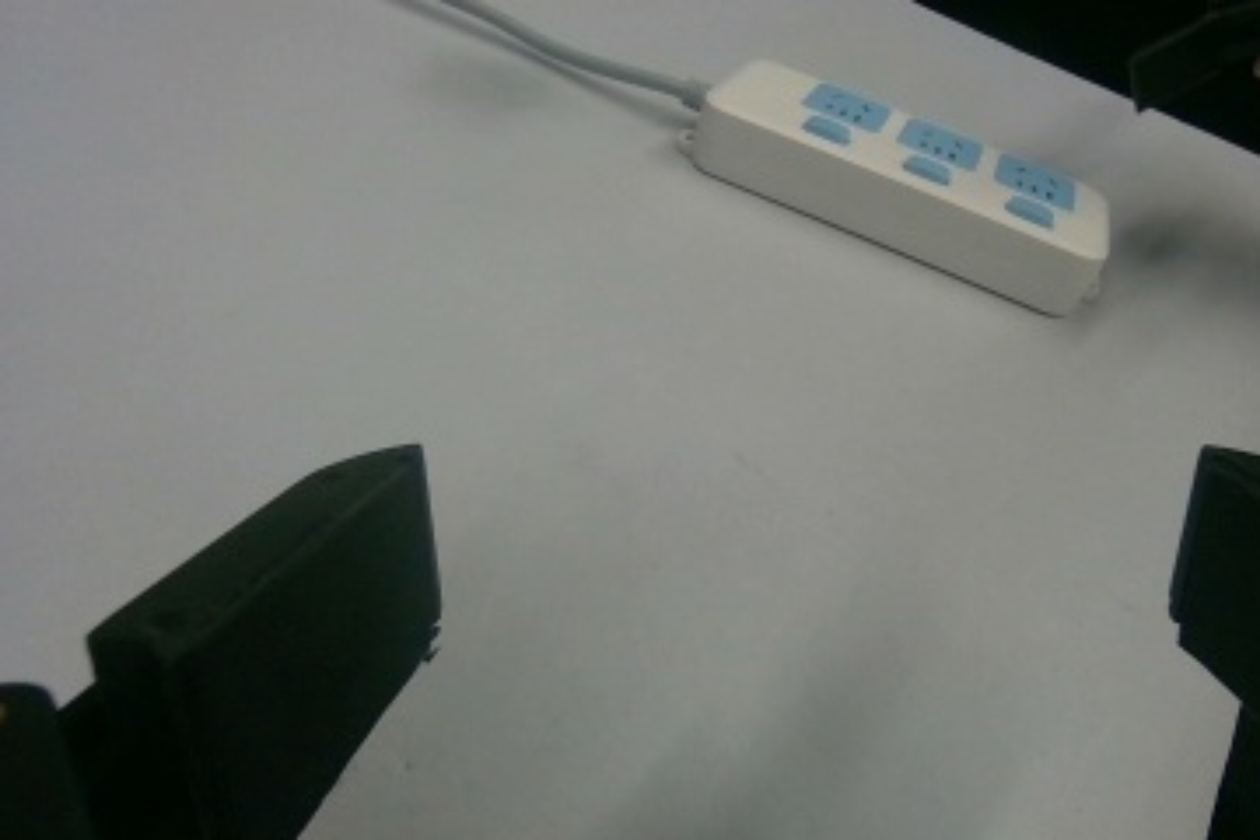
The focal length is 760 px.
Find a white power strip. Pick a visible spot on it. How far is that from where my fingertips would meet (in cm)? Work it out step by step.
Where the fingertips would meet: at (800, 470), depth: about 11.4 cm
White power strip: at (897, 180), depth: about 28.6 cm
Ahead = object depth - fingertip depth = 28.6 - 11.4 = 17.2 cm
Right of the fingertips: about 5.2 cm
Down from the fingertips: about -9.8 cm
Straight-line distance = sqrt(ahead^2 + right^2 + down^2) = sqrt(17.2^2 + 5.2^2 + (-9.8)^2) = 20.5 cm
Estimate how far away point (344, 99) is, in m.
0.294
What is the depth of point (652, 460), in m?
0.202
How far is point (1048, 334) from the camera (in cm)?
28.8
